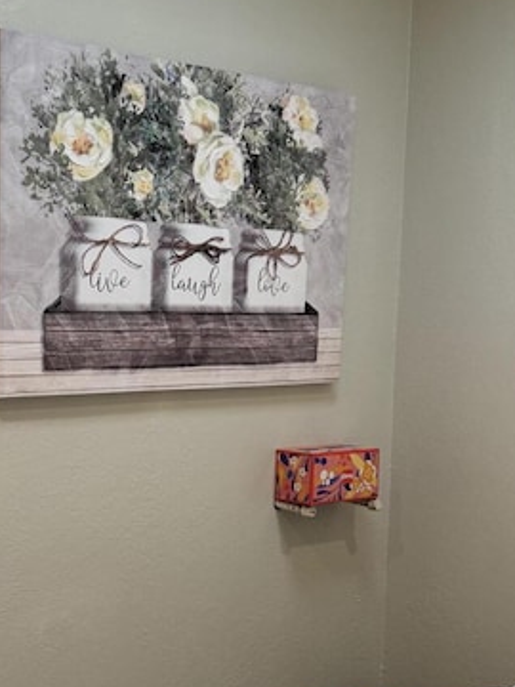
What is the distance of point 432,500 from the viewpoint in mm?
2791

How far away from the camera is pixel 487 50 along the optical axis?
105 inches

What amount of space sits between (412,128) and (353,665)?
1.31 m

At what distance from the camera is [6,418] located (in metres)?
2.19

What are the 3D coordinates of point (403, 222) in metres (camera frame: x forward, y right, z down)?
(2.86, 0.35, -0.29)

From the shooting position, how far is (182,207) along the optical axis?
2.37 meters

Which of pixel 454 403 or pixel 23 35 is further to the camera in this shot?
pixel 454 403

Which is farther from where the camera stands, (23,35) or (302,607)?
(302,607)

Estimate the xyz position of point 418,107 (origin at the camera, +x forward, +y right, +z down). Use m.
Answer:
(2.83, 0.38, -0.56)

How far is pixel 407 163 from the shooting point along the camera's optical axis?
2.85 m

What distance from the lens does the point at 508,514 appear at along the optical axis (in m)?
2.63

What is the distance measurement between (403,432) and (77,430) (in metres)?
0.90

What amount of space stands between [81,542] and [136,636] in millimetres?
257

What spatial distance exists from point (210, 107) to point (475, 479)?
1030mm

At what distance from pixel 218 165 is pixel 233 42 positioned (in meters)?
0.27

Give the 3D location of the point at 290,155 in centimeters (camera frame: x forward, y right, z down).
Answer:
(255, 7, -40)

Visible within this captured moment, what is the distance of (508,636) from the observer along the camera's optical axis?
2.63 metres

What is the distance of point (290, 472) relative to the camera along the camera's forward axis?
103 inches

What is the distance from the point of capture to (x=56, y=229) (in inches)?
85.8

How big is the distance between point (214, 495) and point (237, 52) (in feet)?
3.08

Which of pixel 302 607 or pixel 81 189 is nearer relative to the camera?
pixel 81 189
